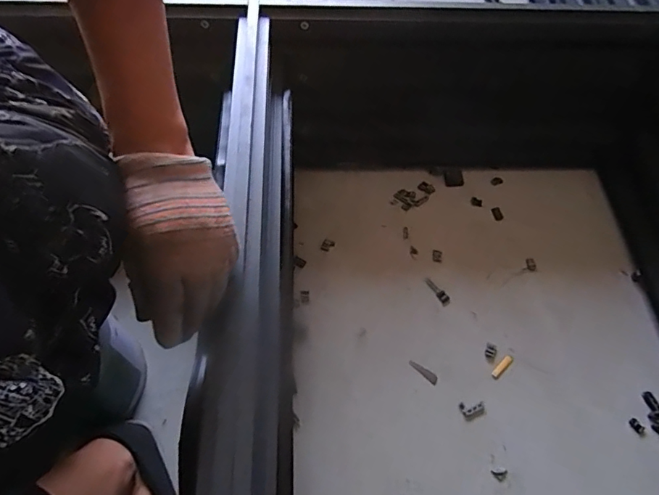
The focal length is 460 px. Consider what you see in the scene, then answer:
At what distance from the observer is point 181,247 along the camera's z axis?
1.021 ft

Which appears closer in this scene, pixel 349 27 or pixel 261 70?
pixel 261 70

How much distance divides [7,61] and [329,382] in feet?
1.45

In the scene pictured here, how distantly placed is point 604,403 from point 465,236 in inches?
11.11

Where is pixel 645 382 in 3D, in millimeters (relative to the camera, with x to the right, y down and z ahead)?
(412, 176, 588)

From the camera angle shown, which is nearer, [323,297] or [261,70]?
[261,70]

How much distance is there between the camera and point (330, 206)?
699mm

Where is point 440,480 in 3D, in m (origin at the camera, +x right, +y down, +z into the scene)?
(0.128, 0.267, 0.530)

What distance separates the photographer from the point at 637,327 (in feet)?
2.06

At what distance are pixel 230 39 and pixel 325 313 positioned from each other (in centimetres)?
37.0

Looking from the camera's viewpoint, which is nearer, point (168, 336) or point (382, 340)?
point (168, 336)

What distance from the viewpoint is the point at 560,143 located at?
0.71 meters

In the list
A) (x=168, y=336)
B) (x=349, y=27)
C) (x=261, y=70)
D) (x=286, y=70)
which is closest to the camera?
(x=168, y=336)

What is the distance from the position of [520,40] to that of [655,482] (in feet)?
1.86

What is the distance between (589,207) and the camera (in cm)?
71.1

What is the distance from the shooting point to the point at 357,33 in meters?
0.59

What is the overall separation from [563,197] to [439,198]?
199 millimetres

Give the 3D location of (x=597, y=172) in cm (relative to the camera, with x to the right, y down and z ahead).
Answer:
(42.4, -11.9, 71.9)

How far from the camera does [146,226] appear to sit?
0.31m

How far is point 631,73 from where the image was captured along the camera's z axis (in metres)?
0.60

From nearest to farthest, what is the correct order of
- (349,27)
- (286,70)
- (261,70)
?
(261,70)
(349,27)
(286,70)

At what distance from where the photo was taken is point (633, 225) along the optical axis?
2.256ft

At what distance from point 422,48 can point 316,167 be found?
23.6 cm
